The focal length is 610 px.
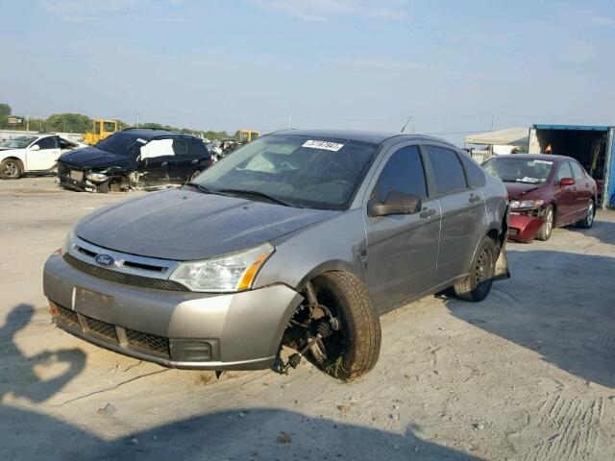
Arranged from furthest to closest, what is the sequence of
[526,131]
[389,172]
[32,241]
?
[526,131]
[32,241]
[389,172]

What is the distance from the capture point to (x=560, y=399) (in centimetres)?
392

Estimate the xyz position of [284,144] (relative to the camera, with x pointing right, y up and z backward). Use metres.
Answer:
(-0.19, 0.72, -5.12)

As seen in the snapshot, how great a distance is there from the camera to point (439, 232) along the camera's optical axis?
513 centimetres

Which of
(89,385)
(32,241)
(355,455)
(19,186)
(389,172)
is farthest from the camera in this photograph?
(19,186)

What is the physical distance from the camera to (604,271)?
27.2 ft

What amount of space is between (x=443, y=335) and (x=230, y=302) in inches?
93.7

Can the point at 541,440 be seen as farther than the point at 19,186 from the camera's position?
No

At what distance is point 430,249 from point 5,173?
1749 cm

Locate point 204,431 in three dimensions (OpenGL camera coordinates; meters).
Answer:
(-0.55, -1.08, -3.27)

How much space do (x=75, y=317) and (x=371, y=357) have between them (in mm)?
1853

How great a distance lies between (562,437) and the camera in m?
3.43

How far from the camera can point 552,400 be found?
3902mm

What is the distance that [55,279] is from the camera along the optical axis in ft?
12.5

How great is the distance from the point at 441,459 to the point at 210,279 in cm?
154

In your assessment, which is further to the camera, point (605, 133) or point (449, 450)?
point (605, 133)

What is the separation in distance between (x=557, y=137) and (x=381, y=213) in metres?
17.5

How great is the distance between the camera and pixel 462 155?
601cm

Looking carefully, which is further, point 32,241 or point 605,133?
point 605,133

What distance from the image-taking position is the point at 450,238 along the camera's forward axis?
17.5 feet

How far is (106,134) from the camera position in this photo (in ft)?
116

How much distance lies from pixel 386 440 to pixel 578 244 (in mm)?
8787

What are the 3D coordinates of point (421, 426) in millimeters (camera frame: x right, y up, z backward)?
(645, -1114, -3455)
